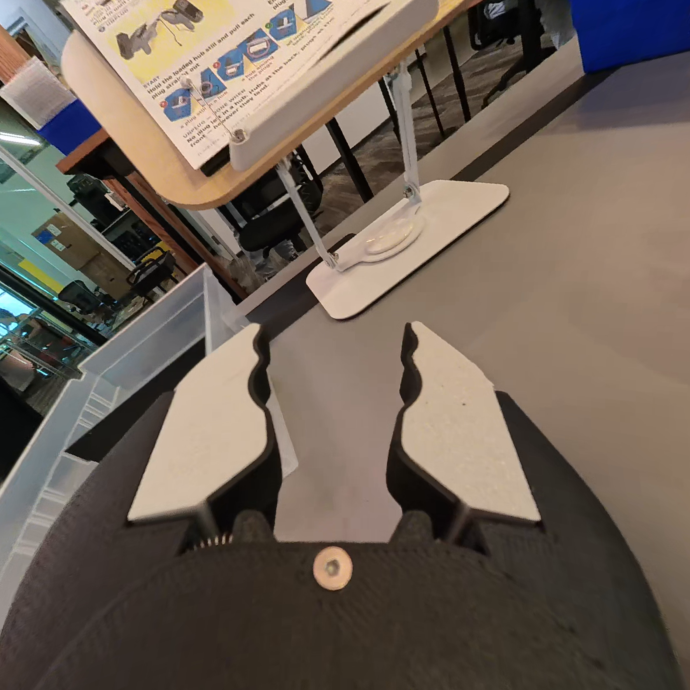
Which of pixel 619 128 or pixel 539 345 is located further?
pixel 619 128

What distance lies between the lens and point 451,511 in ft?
0.204

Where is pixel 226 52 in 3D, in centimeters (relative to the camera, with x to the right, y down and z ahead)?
(-10.3, -25.3, 27.3)

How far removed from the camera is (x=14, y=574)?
20.5 cm

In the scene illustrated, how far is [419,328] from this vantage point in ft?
0.393

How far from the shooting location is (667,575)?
0.114 meters

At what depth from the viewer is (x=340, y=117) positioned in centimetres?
401.5

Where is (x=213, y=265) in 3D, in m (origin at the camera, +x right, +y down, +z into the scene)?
(-1.051, -0.625, 2.469)

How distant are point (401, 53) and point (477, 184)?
15.6 cm

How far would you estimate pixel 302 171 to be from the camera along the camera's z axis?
6.195ft

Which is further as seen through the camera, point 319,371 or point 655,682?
point 319,371

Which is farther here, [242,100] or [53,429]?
[53,429]

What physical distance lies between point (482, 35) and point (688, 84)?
9.657 ft

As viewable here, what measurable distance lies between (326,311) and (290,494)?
20.6 cm

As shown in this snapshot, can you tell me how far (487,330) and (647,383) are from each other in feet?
0.293

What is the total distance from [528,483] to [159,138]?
346mm

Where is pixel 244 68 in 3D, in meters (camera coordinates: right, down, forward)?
(-0.086, -0.235, 0.268)

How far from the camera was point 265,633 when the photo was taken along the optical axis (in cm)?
4.1

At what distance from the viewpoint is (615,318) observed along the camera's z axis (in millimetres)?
187

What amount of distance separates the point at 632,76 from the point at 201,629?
563mm

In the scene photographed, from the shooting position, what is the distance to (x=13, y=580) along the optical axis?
20.3cm

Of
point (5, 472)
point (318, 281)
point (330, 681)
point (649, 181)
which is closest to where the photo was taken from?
point (330, 681)

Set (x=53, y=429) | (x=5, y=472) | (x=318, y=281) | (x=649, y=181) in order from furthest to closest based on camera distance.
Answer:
(x=5, y=472), (x=318, y=281), (x=53, y=429), (x=649, y=181)
